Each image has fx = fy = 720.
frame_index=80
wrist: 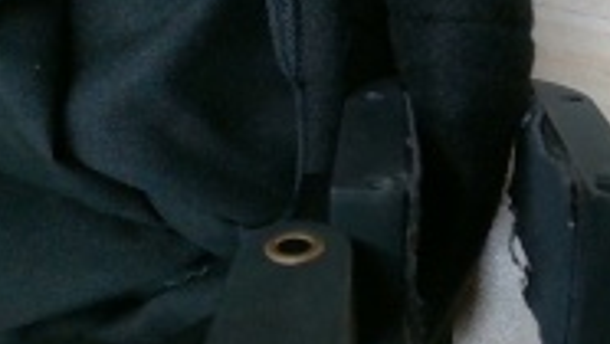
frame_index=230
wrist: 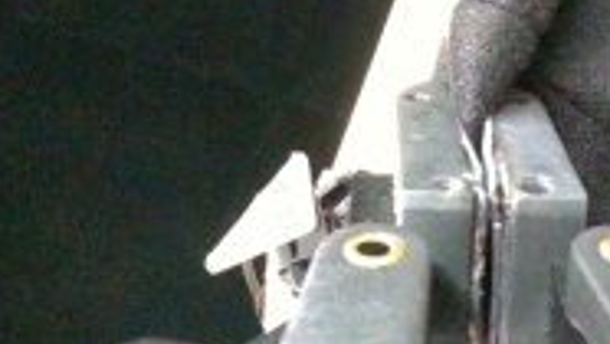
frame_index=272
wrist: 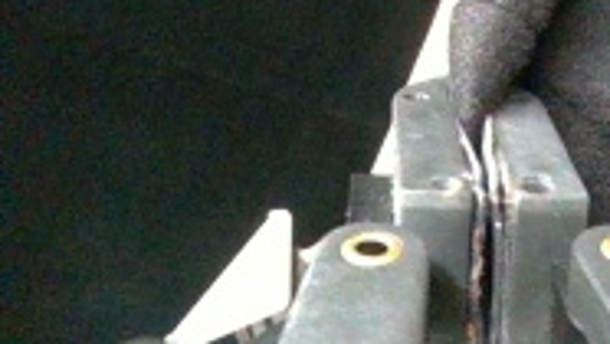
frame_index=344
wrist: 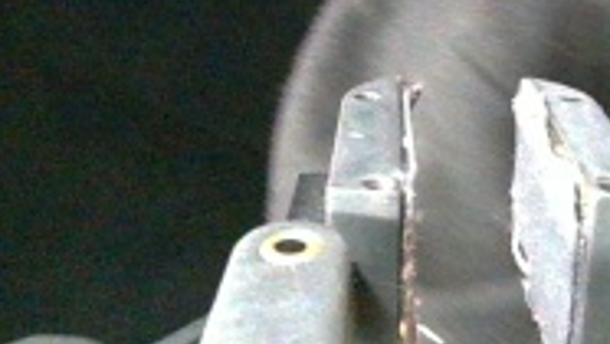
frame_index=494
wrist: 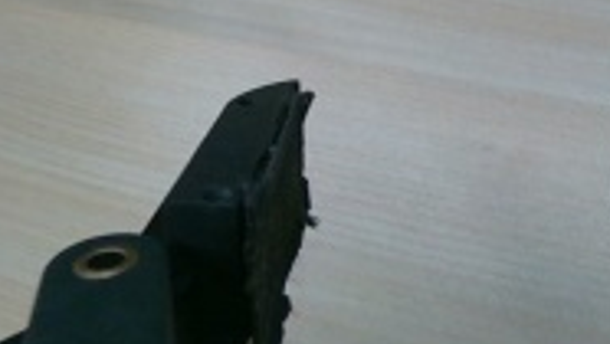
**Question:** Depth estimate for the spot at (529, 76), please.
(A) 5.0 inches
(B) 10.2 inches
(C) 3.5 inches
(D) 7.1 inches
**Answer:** D

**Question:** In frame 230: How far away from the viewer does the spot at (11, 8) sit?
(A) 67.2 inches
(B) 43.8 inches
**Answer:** B

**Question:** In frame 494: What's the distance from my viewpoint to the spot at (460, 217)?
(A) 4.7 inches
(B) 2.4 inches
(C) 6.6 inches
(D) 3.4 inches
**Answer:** C

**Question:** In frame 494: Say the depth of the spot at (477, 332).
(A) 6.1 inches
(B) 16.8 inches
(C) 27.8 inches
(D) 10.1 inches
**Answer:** A

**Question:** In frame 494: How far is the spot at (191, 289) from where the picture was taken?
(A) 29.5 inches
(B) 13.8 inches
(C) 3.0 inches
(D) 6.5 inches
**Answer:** C

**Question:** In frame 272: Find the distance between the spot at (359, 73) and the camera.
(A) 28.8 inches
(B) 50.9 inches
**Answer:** B

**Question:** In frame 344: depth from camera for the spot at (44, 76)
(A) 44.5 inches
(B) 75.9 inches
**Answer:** A

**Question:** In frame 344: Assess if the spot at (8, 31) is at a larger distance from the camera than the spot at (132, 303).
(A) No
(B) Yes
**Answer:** A

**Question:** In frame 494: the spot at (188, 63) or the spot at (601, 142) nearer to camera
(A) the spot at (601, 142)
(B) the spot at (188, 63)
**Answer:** A

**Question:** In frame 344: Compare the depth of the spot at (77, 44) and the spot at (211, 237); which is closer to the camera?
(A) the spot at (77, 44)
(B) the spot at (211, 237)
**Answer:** A

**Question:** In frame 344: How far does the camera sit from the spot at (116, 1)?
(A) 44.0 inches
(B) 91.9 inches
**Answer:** A

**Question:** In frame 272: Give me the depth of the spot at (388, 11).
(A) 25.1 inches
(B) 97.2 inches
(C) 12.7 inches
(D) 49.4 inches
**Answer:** D

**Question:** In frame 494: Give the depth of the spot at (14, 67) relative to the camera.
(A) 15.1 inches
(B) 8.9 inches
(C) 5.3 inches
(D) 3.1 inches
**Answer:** B

